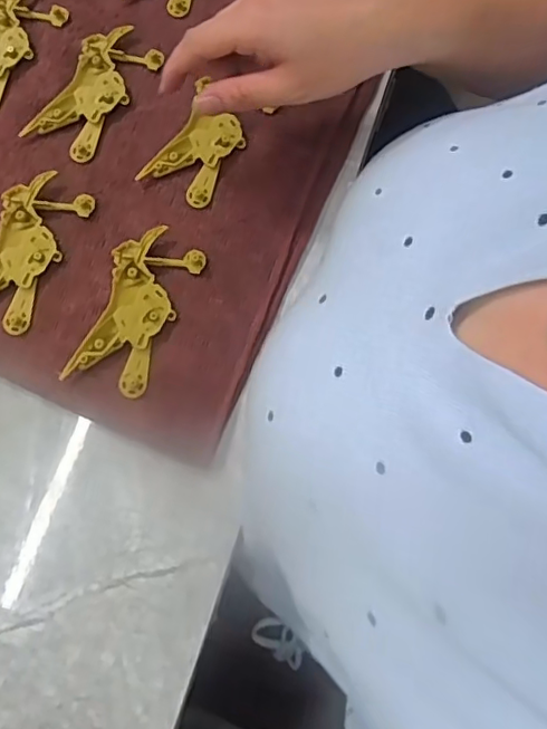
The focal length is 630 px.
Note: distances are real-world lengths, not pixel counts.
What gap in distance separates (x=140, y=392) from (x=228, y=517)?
8.8 centimetres

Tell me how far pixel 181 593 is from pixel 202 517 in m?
0.039

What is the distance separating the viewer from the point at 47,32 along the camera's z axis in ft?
1.288

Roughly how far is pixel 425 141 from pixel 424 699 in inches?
9.38

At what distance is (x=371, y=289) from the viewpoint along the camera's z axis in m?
0.306

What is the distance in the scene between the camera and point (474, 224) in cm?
27.3

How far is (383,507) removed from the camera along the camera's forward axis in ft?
0.867

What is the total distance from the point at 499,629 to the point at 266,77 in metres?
0.248

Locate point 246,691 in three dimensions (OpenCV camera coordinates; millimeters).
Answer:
(-27, 235, 583)

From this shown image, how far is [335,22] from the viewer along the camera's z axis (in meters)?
0.292

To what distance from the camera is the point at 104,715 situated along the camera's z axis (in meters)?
0.395

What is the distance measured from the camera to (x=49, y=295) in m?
0.387

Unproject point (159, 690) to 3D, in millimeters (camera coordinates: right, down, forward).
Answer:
(-65, 162, 397)

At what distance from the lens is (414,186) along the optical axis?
311mm

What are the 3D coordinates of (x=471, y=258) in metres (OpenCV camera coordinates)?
(0.082, -0.048, 0.269)

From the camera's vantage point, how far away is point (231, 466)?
405mm
